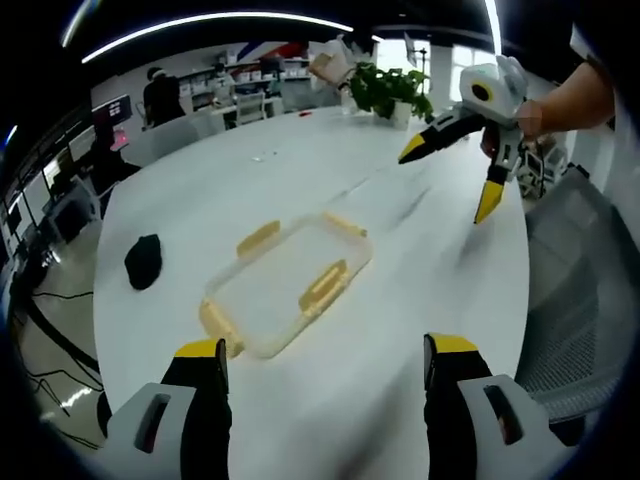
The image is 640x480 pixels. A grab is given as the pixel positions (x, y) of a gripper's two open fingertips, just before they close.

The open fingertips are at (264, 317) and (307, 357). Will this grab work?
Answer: No

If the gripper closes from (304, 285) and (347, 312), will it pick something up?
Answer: Yes

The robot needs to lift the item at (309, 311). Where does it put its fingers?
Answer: [[306, 280], [351, 310]]

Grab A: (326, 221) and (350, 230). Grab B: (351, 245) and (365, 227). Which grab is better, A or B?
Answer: B

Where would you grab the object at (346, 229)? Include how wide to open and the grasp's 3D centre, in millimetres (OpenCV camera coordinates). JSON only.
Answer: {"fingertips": [[324, 237], [348, 215]], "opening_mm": 56, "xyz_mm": [16, -19, 273]}

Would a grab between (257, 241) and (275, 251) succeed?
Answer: Yes

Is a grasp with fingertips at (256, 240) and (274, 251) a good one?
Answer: Yes

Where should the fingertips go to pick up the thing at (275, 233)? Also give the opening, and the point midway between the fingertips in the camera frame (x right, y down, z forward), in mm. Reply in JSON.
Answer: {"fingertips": [[233, 268], [288, 229]], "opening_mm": 84, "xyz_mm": [-72, 9, 238]}

